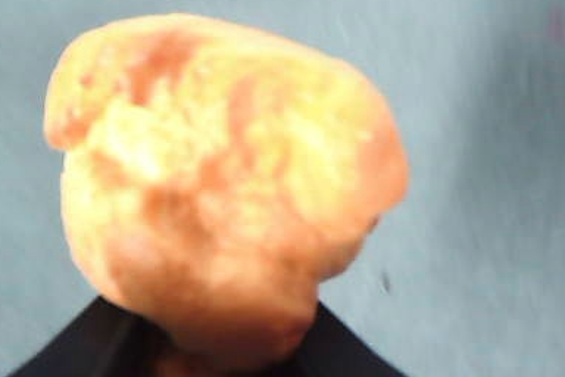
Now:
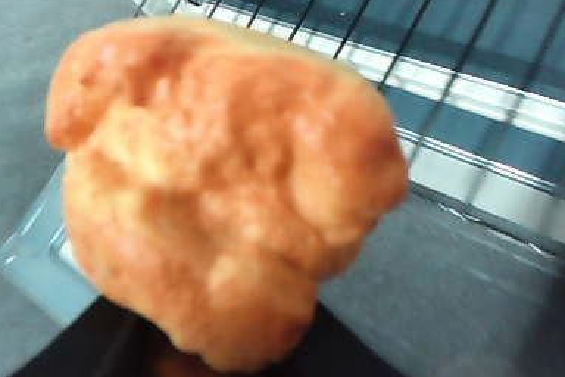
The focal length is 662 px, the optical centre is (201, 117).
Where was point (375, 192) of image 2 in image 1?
moved
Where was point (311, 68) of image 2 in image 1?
moved
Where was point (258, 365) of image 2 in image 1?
on the gripper
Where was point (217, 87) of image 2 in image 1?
moved
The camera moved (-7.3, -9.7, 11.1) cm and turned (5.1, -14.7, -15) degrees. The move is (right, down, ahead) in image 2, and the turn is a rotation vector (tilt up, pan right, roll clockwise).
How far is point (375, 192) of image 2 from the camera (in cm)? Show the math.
Same point in image 1: it moved, so can't triangulate
Depth ≈ 8.2 cm
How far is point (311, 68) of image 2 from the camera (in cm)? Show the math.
Same point in image 1: it moved, so can't triangulate
Depth ≈ 8.8 cm
